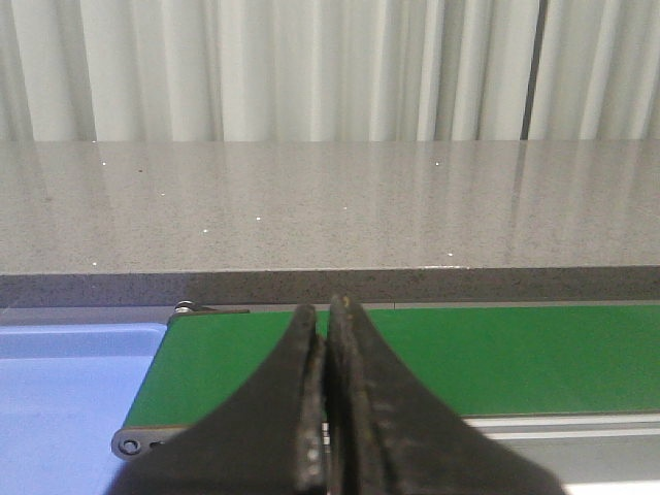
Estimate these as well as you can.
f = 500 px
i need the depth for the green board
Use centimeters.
43.4cm, roughly.
